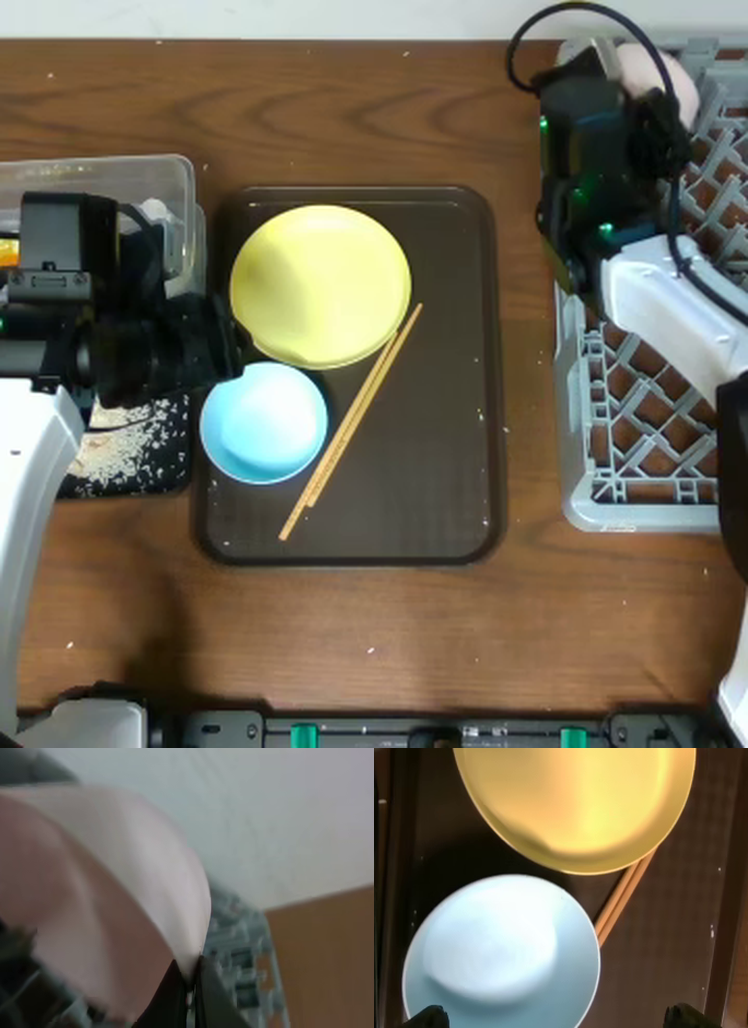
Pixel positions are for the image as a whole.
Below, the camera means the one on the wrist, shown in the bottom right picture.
<question>what depth is the yellow plate at (574, 776) at
Reply in plain English.</question>
<answer>I'd say 10.2 in.</answer>
<question>In a straight line, how far is the chopsticks at (623, 903) from the fingertips? Reply in plain English.</question>
<answer>Distance is 8.0 in.</answer>
<question>What is the lateral distance, with direction, from the gripper tips to the yellow plate at (574, 776)? Reply in plain English.</question>
<answer>It's 0.6 in right.</answer>
<question>Up or down, in the image from the gripper's camera, to point the fingers at the yellow plate at (574, 776)? Reply in plain English.</question>
<answer>The gripper should go up.</answer>
